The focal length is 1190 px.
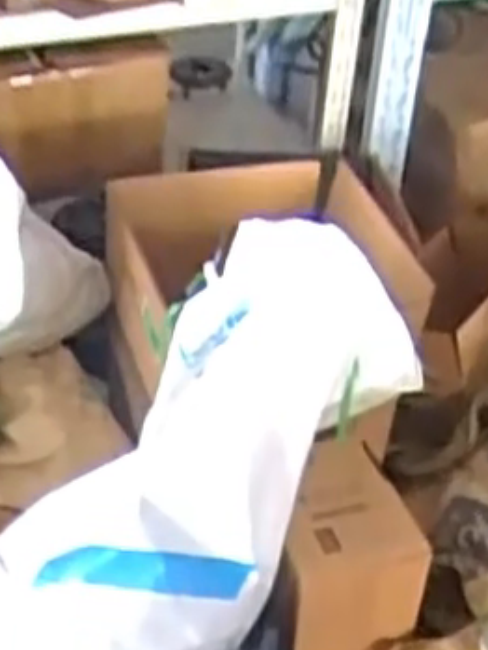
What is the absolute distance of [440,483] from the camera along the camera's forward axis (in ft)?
5.656

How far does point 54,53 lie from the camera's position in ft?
6.778

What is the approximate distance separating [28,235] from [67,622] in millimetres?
603

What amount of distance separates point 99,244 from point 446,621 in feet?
2.806

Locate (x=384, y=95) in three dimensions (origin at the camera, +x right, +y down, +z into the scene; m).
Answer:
(0.245, -0.400, 2.202)

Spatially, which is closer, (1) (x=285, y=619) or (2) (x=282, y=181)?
(1) (x=285, y=619)

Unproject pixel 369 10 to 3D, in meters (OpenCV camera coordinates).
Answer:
(0.219, -0.552, 2.222)

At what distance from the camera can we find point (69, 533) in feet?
4.517

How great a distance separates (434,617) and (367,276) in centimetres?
53.6

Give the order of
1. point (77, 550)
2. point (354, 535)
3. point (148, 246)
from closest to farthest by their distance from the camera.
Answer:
point (77, 550), point (354, 535), point (148, 246)

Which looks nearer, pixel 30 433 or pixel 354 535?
pixel 354 535

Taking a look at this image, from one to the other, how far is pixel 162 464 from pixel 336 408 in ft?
0.706

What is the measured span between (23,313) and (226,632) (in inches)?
22.86

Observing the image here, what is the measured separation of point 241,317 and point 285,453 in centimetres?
17.0

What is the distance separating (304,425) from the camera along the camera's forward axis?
1403 millimetres

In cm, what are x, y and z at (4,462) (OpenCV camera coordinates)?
(-35.2, 20.2, 171.9)

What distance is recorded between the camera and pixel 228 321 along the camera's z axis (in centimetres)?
142.7

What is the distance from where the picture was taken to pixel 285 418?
55.58 inches

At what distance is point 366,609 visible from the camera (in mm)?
1517

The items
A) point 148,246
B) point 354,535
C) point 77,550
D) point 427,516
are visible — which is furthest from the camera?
point 148,246

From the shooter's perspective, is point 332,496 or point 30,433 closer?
point 332,496

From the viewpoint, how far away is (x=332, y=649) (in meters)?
1.536

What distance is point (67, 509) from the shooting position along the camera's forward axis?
1.393 meters
